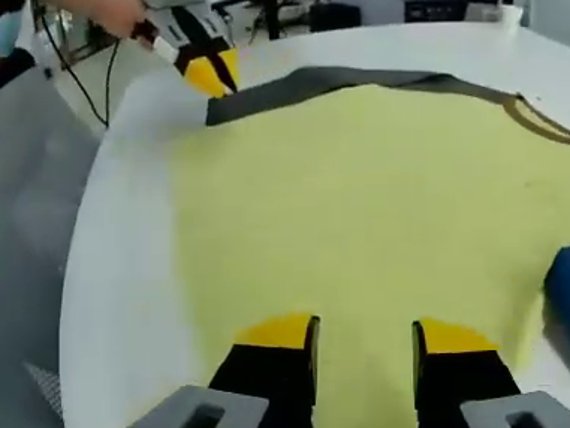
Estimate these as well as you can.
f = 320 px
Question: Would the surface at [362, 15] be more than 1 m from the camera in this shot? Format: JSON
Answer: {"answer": true}

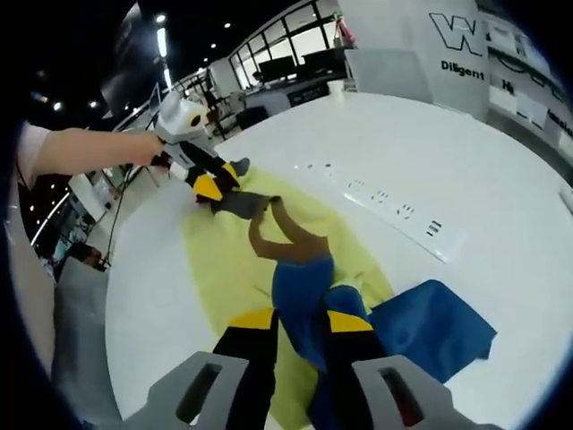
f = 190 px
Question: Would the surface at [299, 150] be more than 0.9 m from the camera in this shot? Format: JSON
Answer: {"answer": false}

